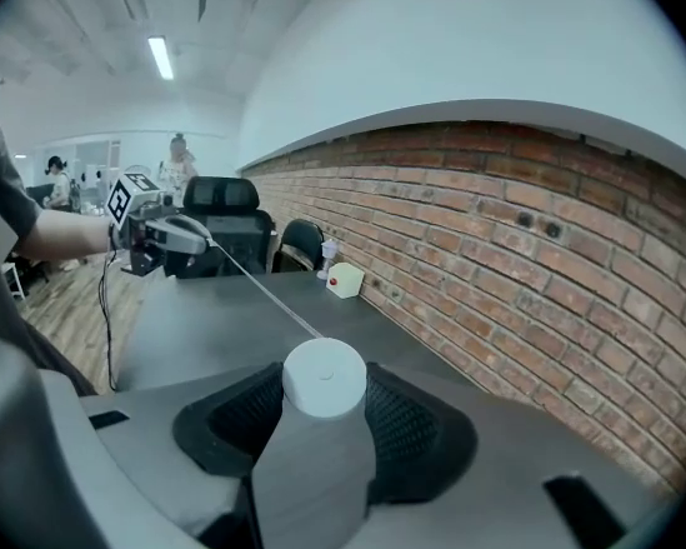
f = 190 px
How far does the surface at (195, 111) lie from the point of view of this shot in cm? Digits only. 220.7
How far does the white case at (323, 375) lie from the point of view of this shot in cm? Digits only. 10.3
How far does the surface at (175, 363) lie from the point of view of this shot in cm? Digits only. 31.3
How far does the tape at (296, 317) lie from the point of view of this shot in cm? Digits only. 59.0
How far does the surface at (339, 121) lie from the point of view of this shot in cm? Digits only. 64.0
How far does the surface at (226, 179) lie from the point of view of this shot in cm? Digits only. 74.1
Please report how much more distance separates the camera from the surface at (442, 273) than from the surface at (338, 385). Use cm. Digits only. 44.1
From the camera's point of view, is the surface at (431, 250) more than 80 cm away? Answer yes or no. no
